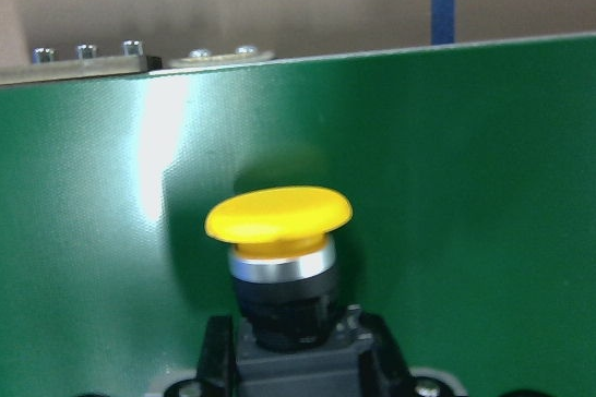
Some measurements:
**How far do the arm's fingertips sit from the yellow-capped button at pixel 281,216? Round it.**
about 5 centimeters

